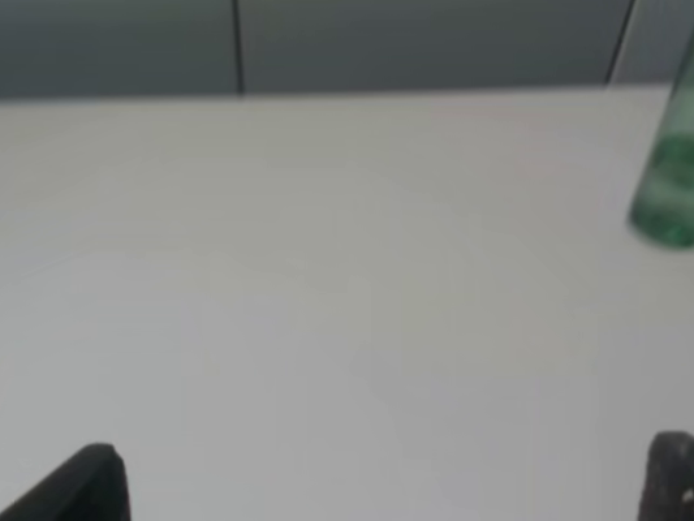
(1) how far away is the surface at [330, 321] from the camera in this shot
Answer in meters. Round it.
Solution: Around 0.49 m.
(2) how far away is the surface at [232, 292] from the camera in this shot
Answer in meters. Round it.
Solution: Around 0.51 m.
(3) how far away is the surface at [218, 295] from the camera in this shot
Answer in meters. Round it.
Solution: Around 0.51 m.
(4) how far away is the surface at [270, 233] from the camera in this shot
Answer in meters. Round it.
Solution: Around 0.55 m.
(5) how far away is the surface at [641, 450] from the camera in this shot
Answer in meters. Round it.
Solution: Around 0.43 m.
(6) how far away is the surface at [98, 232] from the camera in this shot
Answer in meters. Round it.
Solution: Around 0.54 m.
